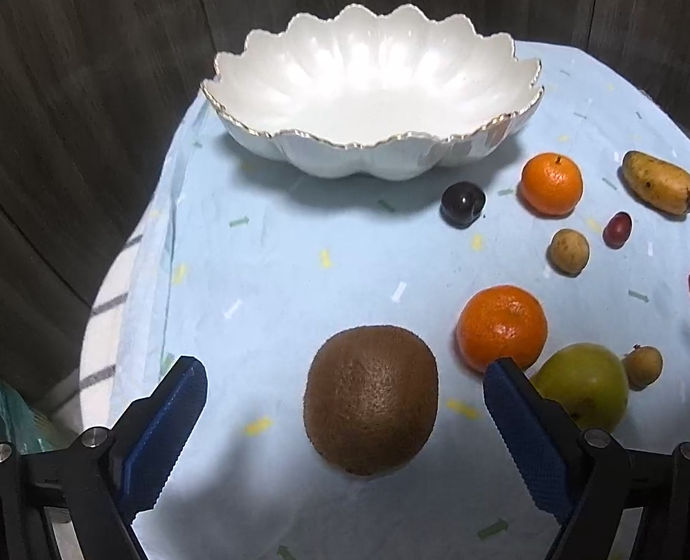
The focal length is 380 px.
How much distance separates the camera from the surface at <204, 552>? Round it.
13 cm
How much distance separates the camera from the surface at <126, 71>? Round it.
39 cm
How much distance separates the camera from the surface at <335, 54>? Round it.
36 cm
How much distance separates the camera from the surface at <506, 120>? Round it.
20 cm
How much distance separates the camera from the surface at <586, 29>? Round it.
40 cm
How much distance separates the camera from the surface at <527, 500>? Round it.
14 cm
